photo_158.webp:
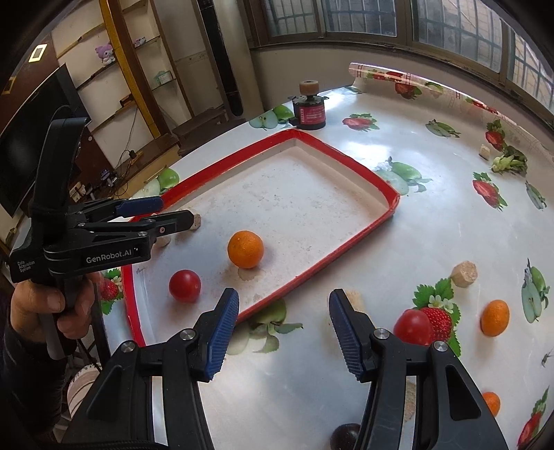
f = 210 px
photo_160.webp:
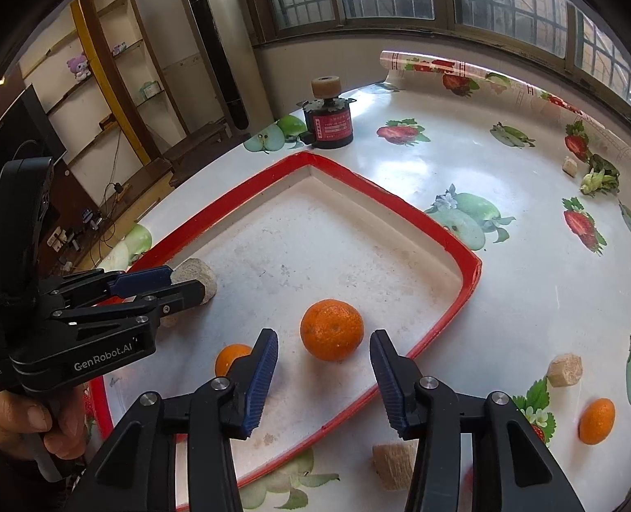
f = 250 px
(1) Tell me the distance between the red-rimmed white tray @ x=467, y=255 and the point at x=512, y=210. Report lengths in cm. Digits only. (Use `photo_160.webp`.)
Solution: 11.9
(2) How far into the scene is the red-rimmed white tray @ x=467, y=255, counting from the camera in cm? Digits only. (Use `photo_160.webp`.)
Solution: 14.3
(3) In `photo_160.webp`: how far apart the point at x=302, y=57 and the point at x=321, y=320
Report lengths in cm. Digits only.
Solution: 180.3
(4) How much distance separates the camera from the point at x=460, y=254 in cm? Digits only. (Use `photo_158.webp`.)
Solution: 17.2
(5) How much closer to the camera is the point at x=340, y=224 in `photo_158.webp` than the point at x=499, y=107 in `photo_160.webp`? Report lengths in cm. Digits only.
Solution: 9.7
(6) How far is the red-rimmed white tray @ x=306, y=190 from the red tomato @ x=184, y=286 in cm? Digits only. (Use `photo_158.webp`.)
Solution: 17.4
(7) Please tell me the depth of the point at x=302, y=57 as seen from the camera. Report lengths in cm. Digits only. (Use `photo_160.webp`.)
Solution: 129.9
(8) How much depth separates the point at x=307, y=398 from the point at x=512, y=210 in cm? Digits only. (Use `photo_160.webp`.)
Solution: 5.6
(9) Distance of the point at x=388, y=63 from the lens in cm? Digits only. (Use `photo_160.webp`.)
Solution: 34.9
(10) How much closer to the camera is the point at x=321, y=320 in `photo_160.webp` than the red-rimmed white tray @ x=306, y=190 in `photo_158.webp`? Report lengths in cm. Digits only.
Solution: 12.1
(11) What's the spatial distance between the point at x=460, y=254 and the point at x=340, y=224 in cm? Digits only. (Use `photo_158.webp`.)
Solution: 14.4
